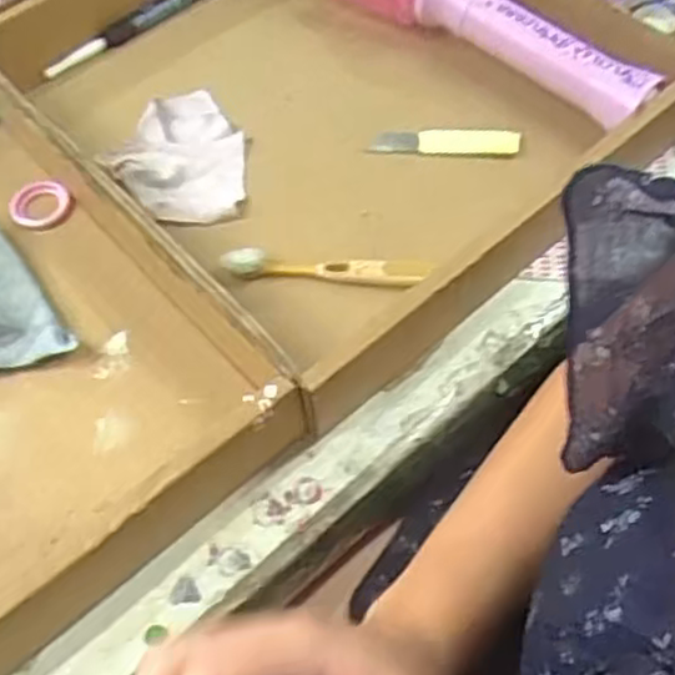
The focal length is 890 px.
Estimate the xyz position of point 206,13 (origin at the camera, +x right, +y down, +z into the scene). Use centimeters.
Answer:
(-10.1, -25.1, 68.9)

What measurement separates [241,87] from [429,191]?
0.529 feet

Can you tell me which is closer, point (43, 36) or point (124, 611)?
point (124, 611)

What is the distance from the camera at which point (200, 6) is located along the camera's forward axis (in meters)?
0.696

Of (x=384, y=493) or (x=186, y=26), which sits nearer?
(x=384, y=493)

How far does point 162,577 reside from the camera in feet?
1.535

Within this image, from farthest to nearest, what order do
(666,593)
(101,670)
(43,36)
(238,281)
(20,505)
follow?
(43,36)
(238,281)
(20,505)
(101,670)
(666,593)

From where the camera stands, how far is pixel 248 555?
46.9 cm

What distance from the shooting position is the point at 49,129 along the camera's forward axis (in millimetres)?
568

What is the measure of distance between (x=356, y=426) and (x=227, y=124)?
9.66 inches

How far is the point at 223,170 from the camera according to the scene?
59.5cm

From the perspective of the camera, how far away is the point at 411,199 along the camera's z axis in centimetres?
58.7

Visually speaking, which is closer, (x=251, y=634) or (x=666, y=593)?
(x=666, y=593)

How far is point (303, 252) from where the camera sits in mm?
550

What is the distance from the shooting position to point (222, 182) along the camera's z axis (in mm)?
589

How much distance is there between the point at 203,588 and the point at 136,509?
6.7cm

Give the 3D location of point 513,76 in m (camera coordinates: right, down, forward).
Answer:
(0.120, -0.178, 0.596)

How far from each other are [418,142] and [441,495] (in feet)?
0.766

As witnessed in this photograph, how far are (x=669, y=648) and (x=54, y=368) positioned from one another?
14.72 inches

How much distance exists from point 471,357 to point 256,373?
129mm

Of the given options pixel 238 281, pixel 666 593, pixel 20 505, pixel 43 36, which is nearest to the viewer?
pixel 666 593

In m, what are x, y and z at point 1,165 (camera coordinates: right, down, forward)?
(-0.226, -0.117, 0.613)

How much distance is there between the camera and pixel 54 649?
45.1 cm
